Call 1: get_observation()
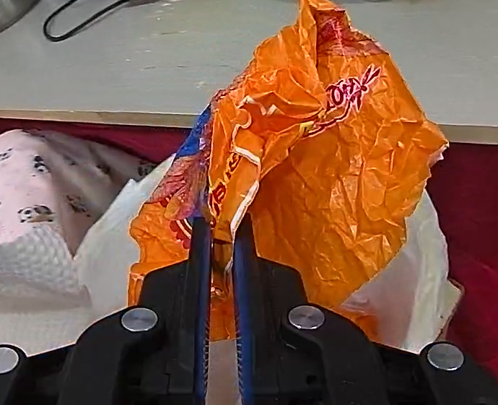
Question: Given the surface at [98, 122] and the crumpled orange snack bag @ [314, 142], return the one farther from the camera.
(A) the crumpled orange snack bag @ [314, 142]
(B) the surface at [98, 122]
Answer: (B)

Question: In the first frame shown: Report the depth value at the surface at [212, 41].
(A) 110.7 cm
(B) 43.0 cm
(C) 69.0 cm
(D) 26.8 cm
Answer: (B)

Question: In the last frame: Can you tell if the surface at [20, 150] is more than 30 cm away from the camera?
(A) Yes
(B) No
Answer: (A)

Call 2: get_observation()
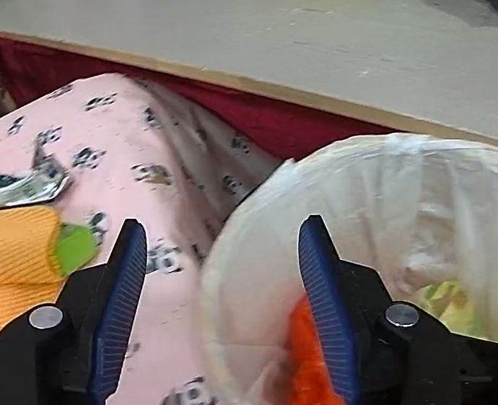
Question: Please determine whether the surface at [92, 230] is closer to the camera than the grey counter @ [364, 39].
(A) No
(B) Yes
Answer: (B)

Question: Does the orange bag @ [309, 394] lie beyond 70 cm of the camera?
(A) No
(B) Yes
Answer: (A)

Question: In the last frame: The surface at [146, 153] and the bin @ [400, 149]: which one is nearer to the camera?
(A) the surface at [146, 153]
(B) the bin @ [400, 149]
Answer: (B)

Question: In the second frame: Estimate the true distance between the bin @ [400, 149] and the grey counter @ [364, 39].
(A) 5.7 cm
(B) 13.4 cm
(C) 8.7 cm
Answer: (B)

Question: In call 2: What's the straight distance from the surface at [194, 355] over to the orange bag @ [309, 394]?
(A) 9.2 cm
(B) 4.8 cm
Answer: (A)

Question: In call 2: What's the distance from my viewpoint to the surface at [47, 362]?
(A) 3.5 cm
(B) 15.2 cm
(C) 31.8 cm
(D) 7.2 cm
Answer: (D)

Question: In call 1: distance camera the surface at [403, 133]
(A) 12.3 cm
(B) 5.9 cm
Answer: (A)

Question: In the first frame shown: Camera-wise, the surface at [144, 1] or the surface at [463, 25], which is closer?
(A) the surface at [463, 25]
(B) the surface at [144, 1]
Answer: (A)

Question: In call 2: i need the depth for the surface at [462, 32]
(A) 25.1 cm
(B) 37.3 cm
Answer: (B)

